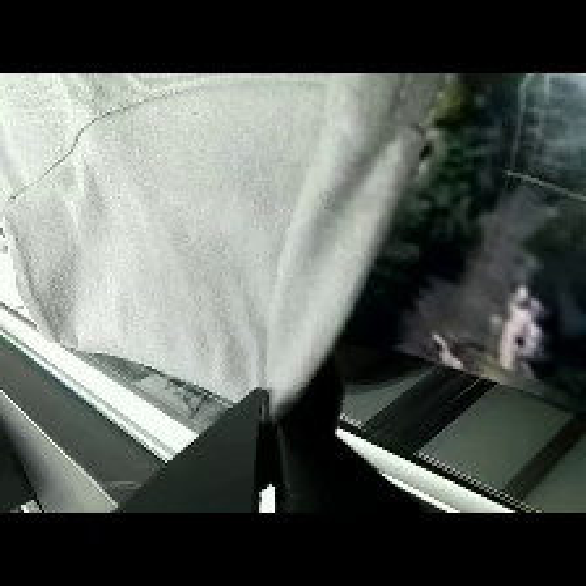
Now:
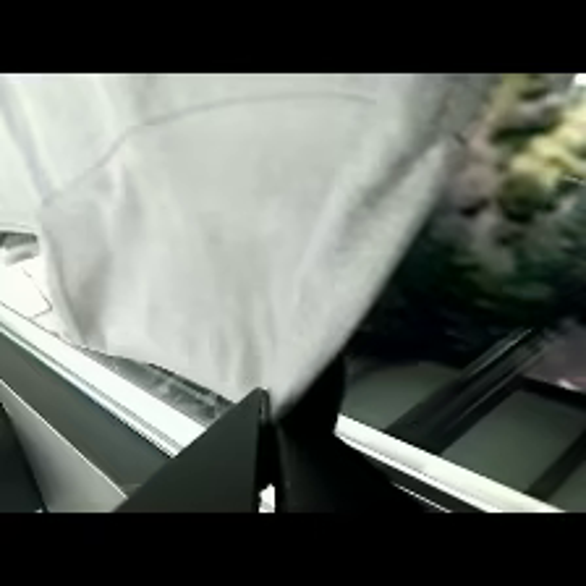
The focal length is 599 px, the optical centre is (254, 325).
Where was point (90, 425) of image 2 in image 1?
[73, 421]
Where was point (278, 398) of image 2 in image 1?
moved
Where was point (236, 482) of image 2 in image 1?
on the gripper
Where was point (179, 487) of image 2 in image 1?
on the gripper
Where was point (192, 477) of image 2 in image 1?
on the gripper
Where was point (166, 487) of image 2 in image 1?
on the gripper
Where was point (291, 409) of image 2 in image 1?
on the gripper
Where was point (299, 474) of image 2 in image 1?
on the gripper
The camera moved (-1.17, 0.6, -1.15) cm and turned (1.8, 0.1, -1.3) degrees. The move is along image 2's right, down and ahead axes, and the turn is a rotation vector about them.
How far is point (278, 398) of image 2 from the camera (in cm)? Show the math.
In image 1: it moved, so can't triangulate
Depth by eye ≈ 15.5 cm
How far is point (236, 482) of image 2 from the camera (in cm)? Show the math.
In image 1: it moves with the camera, so can't triangulate
Depth by eye ≈ 10.9 cm
